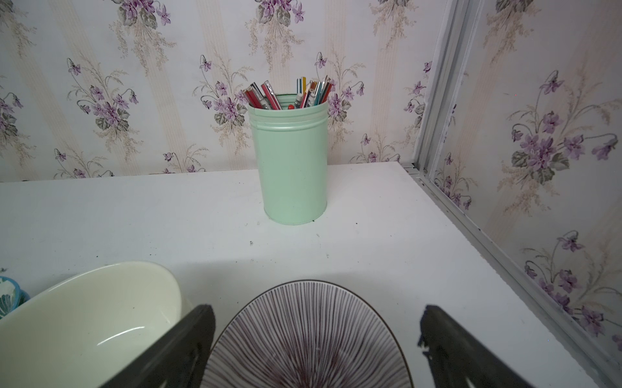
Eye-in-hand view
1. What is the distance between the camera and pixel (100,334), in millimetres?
about 157 millimetres
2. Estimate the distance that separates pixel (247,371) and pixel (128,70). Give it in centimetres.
about 51.0 centimetres
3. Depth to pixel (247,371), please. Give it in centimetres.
about 14.3 centimetres
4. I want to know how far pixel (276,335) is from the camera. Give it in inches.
about 6.3 inches
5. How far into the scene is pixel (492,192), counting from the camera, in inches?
about 14.4 inches
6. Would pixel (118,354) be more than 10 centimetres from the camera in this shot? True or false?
true
